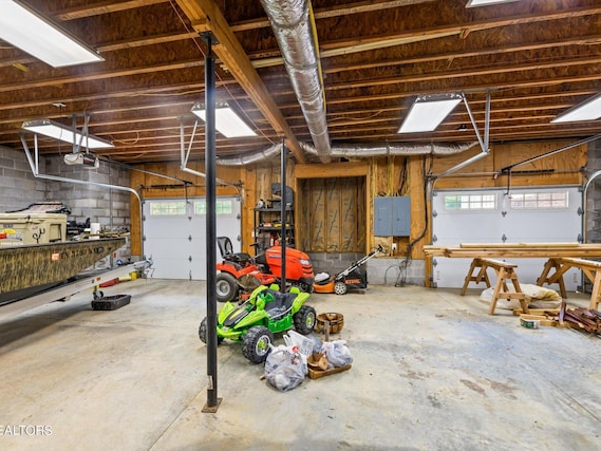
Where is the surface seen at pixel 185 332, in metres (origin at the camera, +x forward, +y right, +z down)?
(3.13, -1.31, 1.21)

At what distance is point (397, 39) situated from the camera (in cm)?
228

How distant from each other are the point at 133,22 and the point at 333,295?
434cm

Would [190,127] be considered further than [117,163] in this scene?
No

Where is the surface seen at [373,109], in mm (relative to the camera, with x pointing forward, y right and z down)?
(3769, 968, -1552)

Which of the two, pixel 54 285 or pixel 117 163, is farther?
pixel 117 163

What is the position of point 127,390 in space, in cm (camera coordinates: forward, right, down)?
(201, -127, 120)

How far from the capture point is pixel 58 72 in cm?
285

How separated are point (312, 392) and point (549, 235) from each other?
18.4 feet

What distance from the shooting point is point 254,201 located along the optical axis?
611 centimetres

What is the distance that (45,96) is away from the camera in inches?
132

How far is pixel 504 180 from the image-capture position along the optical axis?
17.6 feet

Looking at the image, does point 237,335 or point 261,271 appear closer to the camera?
point 237,335

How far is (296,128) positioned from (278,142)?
0.66m

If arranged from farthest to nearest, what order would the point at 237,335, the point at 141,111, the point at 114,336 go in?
1. the point at 141,111
2. the point at 114,336
3. the point at 237,335

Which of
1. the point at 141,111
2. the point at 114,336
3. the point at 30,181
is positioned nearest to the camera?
the point at 114,336

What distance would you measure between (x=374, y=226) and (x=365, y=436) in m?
4.32

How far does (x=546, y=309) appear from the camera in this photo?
366 cm

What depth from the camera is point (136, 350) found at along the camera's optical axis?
266 cm

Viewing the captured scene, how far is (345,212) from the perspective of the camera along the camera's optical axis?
630cm

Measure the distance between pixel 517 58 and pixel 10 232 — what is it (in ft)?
18.6

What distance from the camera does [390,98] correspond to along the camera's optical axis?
3533mm

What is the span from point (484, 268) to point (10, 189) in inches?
339
